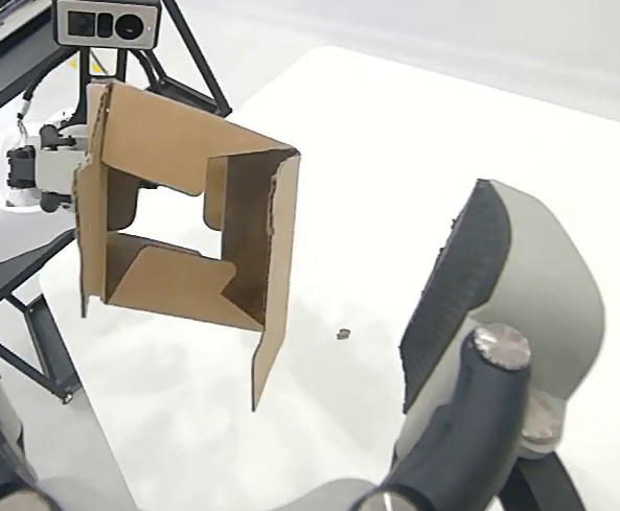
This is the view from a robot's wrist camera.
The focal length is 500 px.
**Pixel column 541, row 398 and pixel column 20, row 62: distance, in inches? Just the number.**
42.0

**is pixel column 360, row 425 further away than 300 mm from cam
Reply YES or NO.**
YES

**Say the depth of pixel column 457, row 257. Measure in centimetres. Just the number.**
10.3

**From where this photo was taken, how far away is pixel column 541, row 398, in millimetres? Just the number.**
91

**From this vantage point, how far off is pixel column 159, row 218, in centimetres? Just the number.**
66.4

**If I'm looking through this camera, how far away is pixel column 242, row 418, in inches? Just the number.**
19.0

